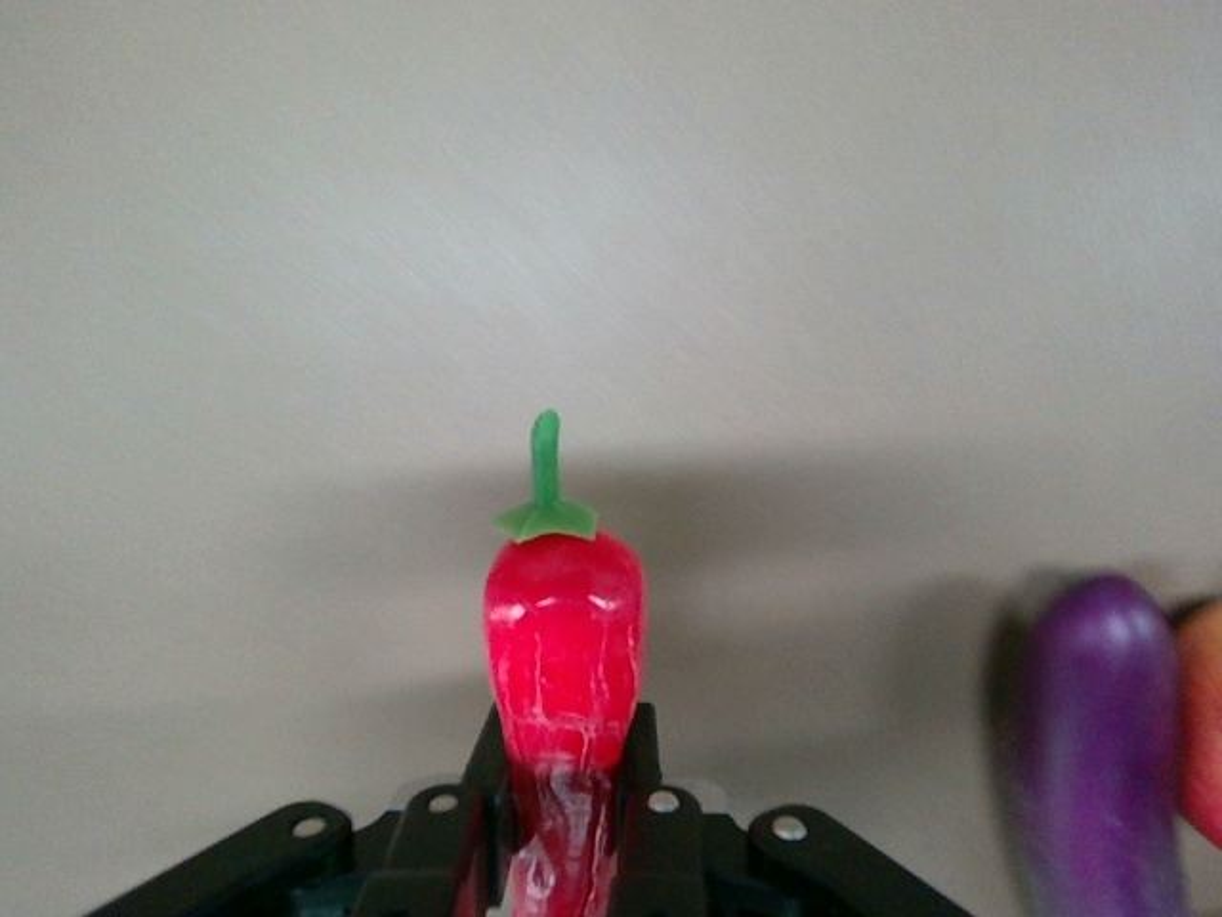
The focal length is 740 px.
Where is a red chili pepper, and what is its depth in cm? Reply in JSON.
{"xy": [566, 583], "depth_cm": 12.4}
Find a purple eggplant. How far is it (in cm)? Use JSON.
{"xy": [1089, 763], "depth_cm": 19.7}
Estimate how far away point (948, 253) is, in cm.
21.0
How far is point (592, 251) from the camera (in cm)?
20.7
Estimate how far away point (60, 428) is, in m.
0.208
